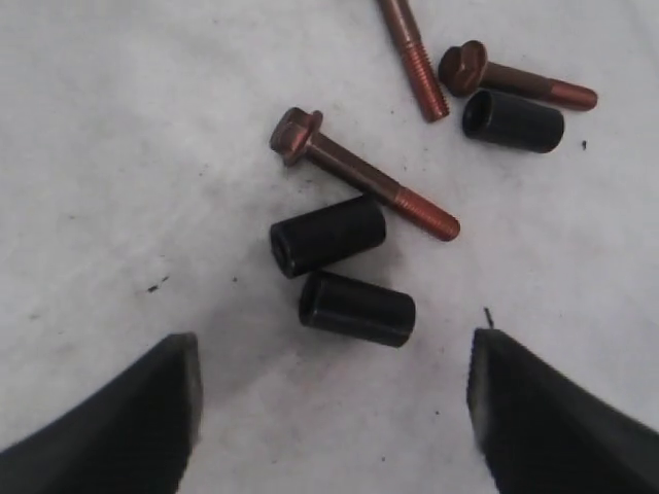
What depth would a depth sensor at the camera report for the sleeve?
Approx. 15.3 cm.
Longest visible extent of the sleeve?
Approx. 3.6 cm.
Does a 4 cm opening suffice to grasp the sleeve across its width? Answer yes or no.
Yes.
